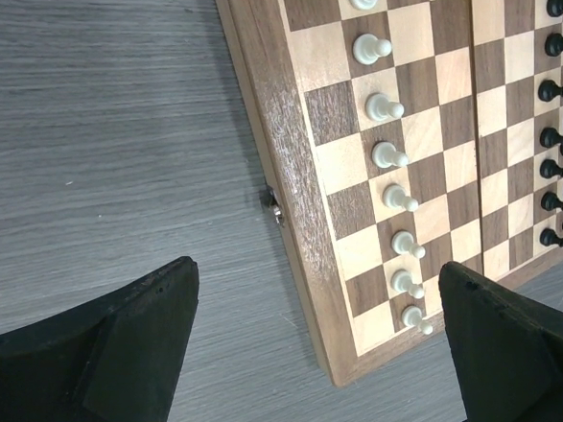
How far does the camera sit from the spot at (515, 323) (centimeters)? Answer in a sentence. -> Along the camera's viewing axis, the spot at (515, 323) is 8.4 centimeters out.
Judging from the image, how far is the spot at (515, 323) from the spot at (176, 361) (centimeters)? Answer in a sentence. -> The real-world distance between the spot at (515, 323) and the spot at (176, 361) is approximately 9.7 centimeters.
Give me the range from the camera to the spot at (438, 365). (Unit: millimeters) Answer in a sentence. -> The camera sees the spot at (438, 365) at a depth of 369 millimeters.
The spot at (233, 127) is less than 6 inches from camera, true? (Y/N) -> N
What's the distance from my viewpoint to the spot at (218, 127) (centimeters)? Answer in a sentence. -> From the viewpoint of this photo, the spot at (218, 127) is 23.8 centimeters away.
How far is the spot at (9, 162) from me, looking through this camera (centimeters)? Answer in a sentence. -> The distance between the lens and the spot at (9, 162) is 20.8 centimeters.
